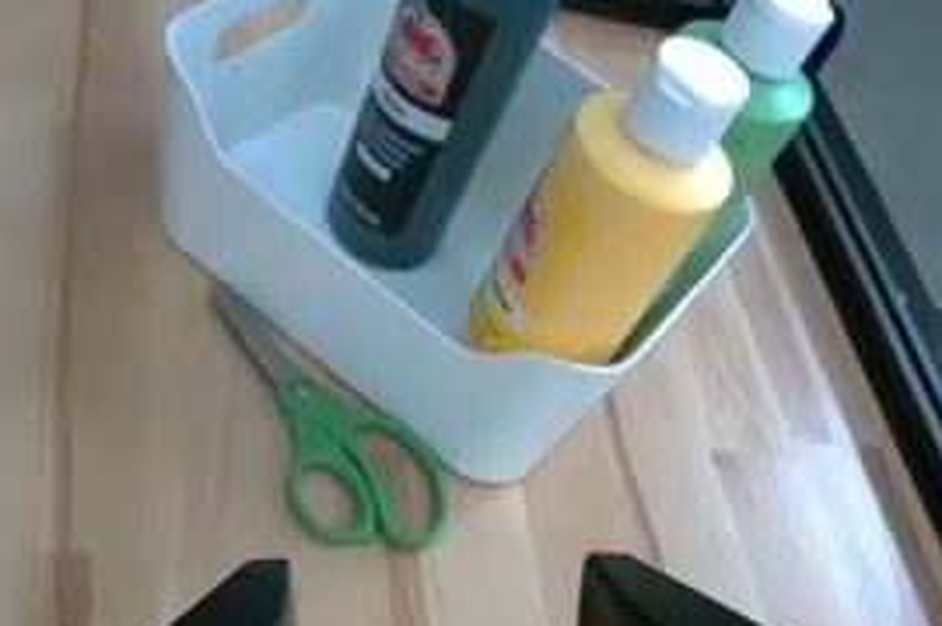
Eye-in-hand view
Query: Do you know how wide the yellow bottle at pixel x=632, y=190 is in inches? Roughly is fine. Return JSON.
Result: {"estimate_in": 2}
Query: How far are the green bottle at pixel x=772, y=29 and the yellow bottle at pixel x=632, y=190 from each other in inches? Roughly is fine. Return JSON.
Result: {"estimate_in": 3}
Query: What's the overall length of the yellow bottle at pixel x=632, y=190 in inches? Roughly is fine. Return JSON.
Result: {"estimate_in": 4}
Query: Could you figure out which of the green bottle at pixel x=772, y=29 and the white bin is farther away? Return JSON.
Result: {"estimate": "white bin"}
